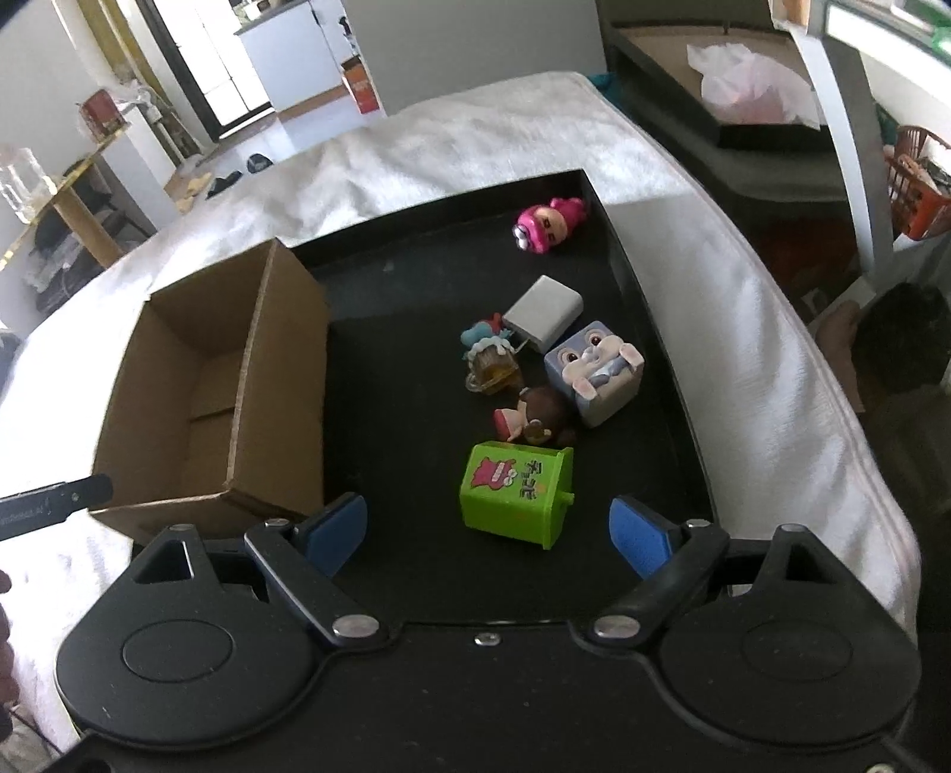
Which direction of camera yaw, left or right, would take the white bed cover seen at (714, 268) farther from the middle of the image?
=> Left.
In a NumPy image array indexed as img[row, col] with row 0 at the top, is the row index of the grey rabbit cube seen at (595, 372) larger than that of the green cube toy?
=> No.
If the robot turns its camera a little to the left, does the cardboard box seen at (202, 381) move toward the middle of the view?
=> Yes.
